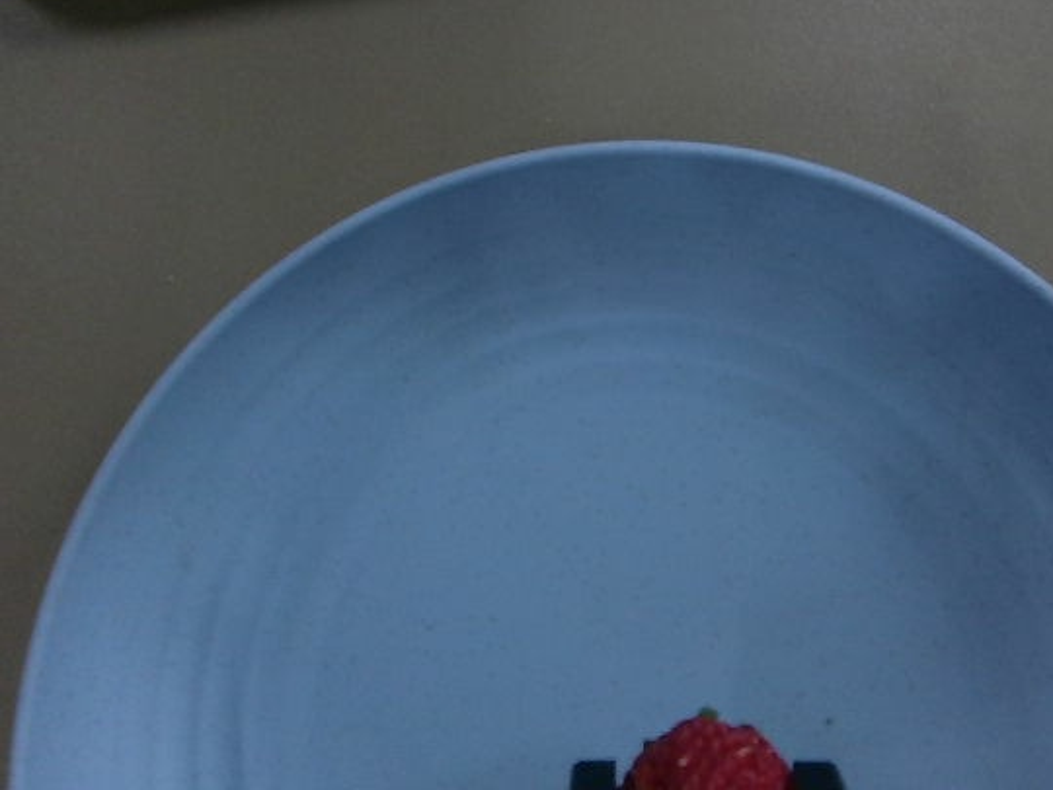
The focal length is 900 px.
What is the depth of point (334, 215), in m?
0.21
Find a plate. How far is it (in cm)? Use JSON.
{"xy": [605, 439], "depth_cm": 18.6}
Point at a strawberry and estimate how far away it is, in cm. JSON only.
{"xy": [708, 751], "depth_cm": 14.4}
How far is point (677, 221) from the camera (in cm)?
17.9
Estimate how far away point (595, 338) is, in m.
0.19
